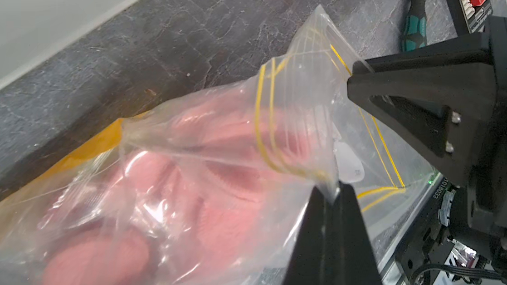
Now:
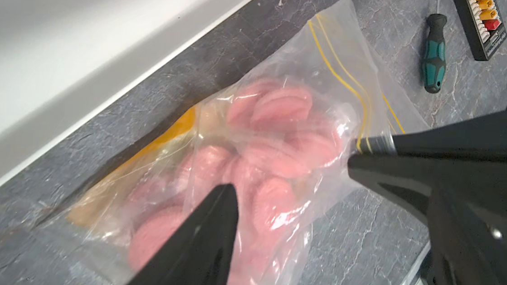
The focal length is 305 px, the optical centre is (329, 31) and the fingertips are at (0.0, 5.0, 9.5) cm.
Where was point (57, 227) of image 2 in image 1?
out of view
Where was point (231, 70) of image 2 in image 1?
[179, 44]
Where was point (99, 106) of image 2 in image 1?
[7, 75]
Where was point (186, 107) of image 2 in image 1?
[122, 87]
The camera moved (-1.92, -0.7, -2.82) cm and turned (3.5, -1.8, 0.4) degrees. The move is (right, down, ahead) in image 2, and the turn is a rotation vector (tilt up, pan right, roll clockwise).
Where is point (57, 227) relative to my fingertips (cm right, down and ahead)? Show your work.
Same point in image 1: out of view, so can't triangulate
Depth by eye ~ 17.5 cm
Right of the camera ~ -15.6 cm
Down from the camera ~ 10.6 cm
Offset = (right, down, depth) - fingertips = (-15.6, 10.6, 17.5) - (0.0, 5.0, 9.5) = (-15.6, 5.6, 8.0) cm
If I closed now, would that point be between the fingertips? no
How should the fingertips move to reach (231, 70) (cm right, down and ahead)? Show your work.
Same point in image 1: (179, 44)
Lens distortion: small
Corrected for the turn = (179, 44) rotated by (-3.5, 1.8, -0.4) degrees = (190, 63)
Disparity in x = 190 - 231 = -41 px
Pixels from centre = 190 - 329 = -139 px
Depth = (focal length * move right - pixels from centre * move ahead) / disparity = (305 * (-1.92) - (-139) * (-2.82)) / (-41) = (-585.6 - 391.98) / (-41) = -977.58 / (-41) = 23.8 cm
Right of the camera ~ -7.7 cm
Down from the camera ~ 2.9 cm
Offset = (right, down, depth) - fingertips = (-7.7, 2.9, 23.8) - (0.0, 5.0, 9.5) = (-7.7, -2.1, 14.3) cm
If I closed now, would that point be between the fingertips? no
